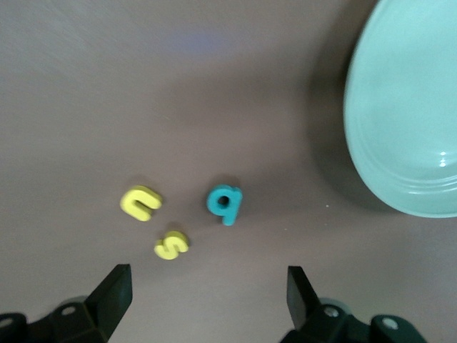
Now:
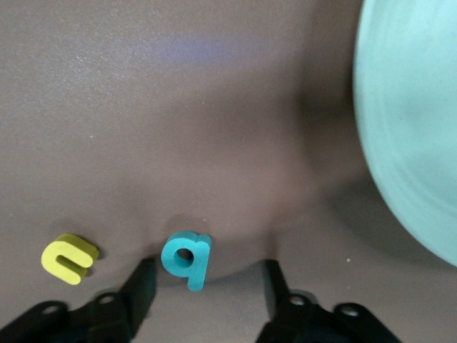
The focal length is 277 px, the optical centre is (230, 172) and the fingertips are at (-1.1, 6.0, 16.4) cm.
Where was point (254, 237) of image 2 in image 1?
[267, 188]
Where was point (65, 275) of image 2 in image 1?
[138, 214]
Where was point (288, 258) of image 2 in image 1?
[288, 203]
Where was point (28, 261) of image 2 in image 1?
[107, 204]
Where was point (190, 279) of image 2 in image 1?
[225, 217]
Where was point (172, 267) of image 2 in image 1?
[214, 209]
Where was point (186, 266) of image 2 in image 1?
[223, 208]
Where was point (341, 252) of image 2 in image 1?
[323, 200]
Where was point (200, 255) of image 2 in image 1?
[234, 200]
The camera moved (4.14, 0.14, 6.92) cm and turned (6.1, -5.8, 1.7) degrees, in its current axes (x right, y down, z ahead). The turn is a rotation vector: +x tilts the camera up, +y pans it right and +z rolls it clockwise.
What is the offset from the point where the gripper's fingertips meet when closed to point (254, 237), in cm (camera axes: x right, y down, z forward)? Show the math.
Match in image 1: (267, 188)
Lens distortion: small
Corrected for the turn = (267, 188) rotated by (-6.1, 5.8, -1.7) degrees = (298, 217)
Shift in x = 298 - 254 = 44 px
Pixels from centre = 298 - 230 = 68 px
Depth = (focal length * move right - pixels from centre * move ahead) / shift = (277 * 4.14 - 68 * 6.92) / 44 = (1146.78 - 470.56) / 44 = 676.22 / 44 = 15.4 cm
Right of the camera = (x - centre x) * depth / focal length = (254 - 230) * 15.4 / 277 = 1.3 cm
Down from the camera = (y - centre y) * depth / focal length = (237 - 172) * 15.4 / 277 = 3.6 cm
From the fingertips = (right, down, depth) - fingertips = (1.3, 3.6, 15.4) - (-1.1, 6.0, 16.4) = (2.4, -2.4, -1.0) cm
Would closing now pinch that exact spot? no
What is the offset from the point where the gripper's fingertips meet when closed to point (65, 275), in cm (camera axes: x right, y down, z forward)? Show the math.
Match in image 1: (138, 214)
Lens distortion: small
Corrected for the turn = (138, 214) rotated by (-6.1, 5.8, -1.7) degrees = (168, 245)
Shift in x = 168 - 65 = 103 px
Pixels from centre = 168 - 230 = -62 px
Depth = (focal length * move right - pixels from centre * move ahead) / shift = (277 * 4.14 - (-62) * 6.92) / 103 = (1146.78 - (-429.04)) / 103 = 1575.82 / 103 = 15.3 cm
Right of the camera = (x - centre x) * depth / focal length = (65 - 230) * 15.3 / 277 = -9.1 cm
Down from the camera = (y - centre y) * depth / focal length = (275 - 172) * 15.3 / 277 = 5.7 cm
From the fingertips = (right, down, depth) - fingertips = (-9.1, 5.7, 15.3) - (-1.1, 6.0, 16.4) = (-8.0, -0.3, -1.1) cm
Would closing now pinch that exact spot? no
